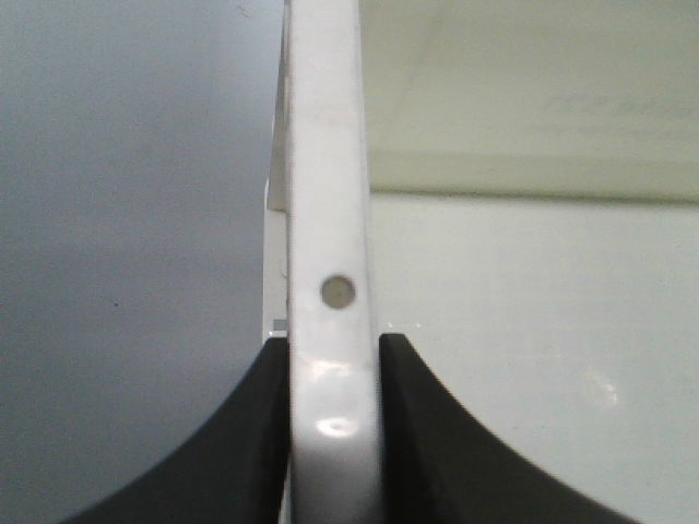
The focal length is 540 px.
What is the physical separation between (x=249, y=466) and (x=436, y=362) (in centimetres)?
25.1

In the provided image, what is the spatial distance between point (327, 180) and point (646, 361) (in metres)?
0.31

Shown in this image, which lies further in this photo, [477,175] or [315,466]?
[477,175]

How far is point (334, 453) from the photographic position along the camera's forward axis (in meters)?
0.09

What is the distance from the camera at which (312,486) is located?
0.09 metres

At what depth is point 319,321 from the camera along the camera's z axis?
3.74 inches

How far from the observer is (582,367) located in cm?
32.3

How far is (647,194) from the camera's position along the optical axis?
370 millimetres

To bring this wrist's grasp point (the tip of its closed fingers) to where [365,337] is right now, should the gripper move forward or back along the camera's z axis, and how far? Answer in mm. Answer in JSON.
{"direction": "back", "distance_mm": 26}

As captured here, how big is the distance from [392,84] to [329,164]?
0.16 meters

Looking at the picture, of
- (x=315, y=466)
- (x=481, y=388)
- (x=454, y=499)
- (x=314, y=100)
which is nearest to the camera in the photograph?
(x=454, y=499)

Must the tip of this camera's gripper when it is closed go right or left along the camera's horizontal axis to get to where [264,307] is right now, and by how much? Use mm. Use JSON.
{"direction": "left", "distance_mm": 56}

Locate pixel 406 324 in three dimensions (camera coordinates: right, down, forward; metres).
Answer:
(0.041, 0.051, 0.317)

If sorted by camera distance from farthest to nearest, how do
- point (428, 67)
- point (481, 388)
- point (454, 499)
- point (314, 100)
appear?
point (481, 388)
point (428, 67)
point (314, 100)
point (454, 499)

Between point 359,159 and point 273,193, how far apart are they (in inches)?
7.07

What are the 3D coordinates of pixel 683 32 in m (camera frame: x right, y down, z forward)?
(0.150, -0.089, 0.235)

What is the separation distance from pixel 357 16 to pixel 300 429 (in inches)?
3.44

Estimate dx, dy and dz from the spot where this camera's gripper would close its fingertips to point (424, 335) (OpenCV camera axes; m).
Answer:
(0.051, 0.027, 0.194)

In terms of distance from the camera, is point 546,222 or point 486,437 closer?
point 486,437

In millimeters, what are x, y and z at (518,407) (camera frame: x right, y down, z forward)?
(101, 95, 302)

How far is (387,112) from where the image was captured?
0.28m

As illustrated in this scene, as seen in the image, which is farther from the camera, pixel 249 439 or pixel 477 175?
pixel 477 175

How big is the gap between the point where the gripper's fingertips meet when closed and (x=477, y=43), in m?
0.17

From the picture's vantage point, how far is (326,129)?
11.0 centimetres

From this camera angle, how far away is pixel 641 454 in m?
0.31

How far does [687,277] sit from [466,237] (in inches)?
5.91

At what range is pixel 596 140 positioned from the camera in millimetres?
317
